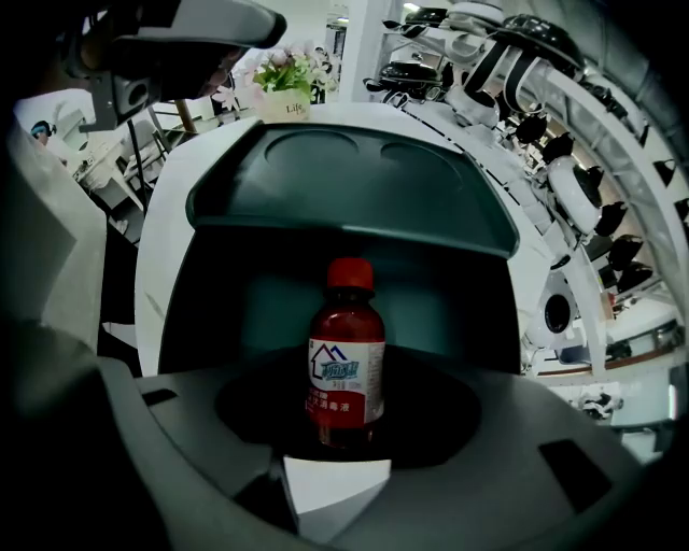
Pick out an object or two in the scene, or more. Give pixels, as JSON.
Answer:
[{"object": "open dark-teal box", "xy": [431, 301]}, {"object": "small dark-red bottle", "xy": [348, 362]}]

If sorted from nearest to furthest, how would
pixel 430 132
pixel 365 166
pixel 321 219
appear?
pixel 321 219, pixel 365 166, pixel 430 132

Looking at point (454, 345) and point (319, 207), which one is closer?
point (319, 207)

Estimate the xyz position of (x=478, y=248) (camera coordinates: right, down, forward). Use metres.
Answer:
(0.099, -0.015, 0.102)

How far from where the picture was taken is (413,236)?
10.0cm

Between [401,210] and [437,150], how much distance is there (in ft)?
0.411

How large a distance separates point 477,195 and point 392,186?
0.288 ft

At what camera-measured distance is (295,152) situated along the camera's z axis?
12.3 cm

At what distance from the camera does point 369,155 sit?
0.128 metres

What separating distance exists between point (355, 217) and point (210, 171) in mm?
113

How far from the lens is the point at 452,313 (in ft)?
0.447

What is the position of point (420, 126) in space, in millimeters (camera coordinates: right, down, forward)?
(222, -426, 371)

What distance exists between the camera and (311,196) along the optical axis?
0.341ft

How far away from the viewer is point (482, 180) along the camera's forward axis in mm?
121

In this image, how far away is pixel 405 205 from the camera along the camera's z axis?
10.8cm

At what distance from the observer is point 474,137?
1.620ft

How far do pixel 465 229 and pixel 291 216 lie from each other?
0.124 metres

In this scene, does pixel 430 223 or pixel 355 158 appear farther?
pixel 355 158
